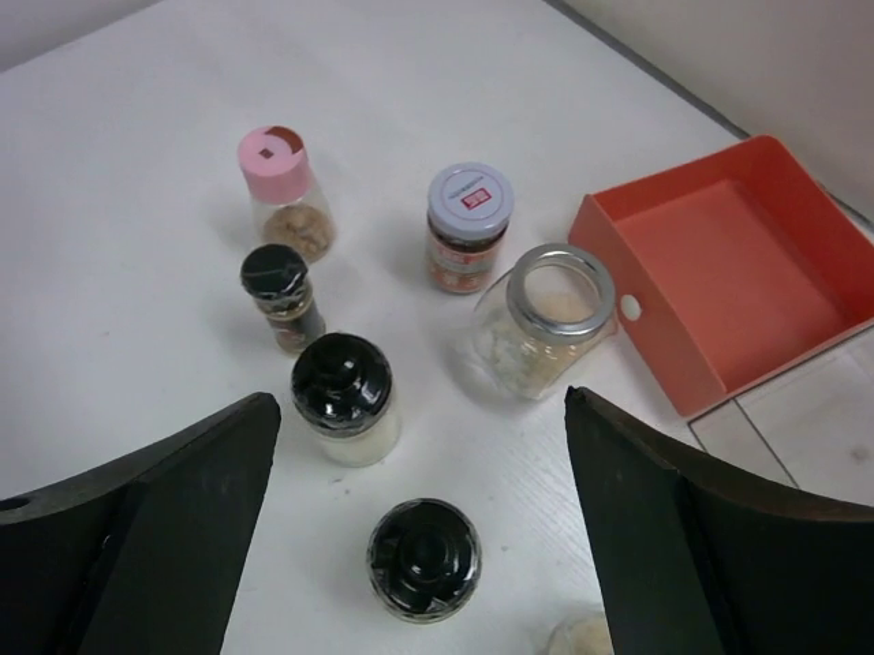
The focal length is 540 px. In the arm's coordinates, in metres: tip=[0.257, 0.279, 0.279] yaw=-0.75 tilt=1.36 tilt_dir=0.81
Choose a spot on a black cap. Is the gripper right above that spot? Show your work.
Black cap: pixel (424, 553)
Where the gripper would land: (416, 502)
Gap right in the image ≈ 0.004 m
Gap up in the image ≈ -0.026 m
Image right, in the arm's axes = (cos(yaw), sin(yaw)) = (cos(-0.75), sin(-0.75)) = (0.732, -0.682)
Image up, in the arm's axes = (-sin(yaw), cos(yaw)) = (0.682, 0.732)
Move = gap right × image right + gap up × image up = 0.004 × (0.732, -0.682) + (-0.026) × (0.682, 0.732) = (-0.015, -0.022) m
Target = tip + move = (0.257, 0.279) + (-0.015, -0.022) = (0.242, 0.257) m
Length of the move = √((-0.015)² + (-0.022)²) = 0.027 m
Lined up (within 0.02 m)? 0.027 ≥ 0.02, so no
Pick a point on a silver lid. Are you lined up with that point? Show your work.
Silver lid: pixel (556, 333)
Where the gripper would land: (416, 502)
Gap right in the image ≈ 0.084 m
Gap up in the image ≈ 0.100 m
Image right, in the arm's axes = (cos(yaw), sin(yaw)) = (cos(-0.75), sin(-0.75)) = (0.732, -0.682)
Image up, in the arm's axes = (-sin(yaw), cos(yaw)) = (0.682, 0.732)
Move = gap right × image right + gap up × image up = 0.084 × (0.732, -0.682) + 0.100 × (0.682, 0.732) = (0.130, 0.016) m
Target = tip + move = (0.257, 0.279) + (0.130, 0.016) = (0.387, 0.295) m
Length of the move = √(0.130² + 0.016²) = 0.131 m
Lined up (within 0.02 m)? 0.131 ≥ 0.02, so no
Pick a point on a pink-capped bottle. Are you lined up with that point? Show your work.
Pink-capped bottle: pixel (290, 205)
Where the gripper would land: (416, 502)
Gap right in the image ≈ -0.096 m
Gap up in the image ≈ 0.214 m
Image right, in the arm's axes = (cos(yaw), sin(yaw)) = (cos(-0.75), sin(-0.75)) = (0.732, -0.682)
Image up, in the arm's axes = (-sin(yaw), cos(yaw)) = (0.682, 0.732)
Move = gap right × image right + gap up × image up = -0.096 × (0.732, -0.682) + 0.214 × (0.682, 0.732) = (0.076, 0.222) m
Target = tip + move = (0.257, 0.279) + (0.076, 0.222) = (0.333, 0.501) m
Length of the move = √(0.076² + 0.222²) = 0.235 m
Lined up (within 0.02 m)? 0.235 ≥ 0.02, so no
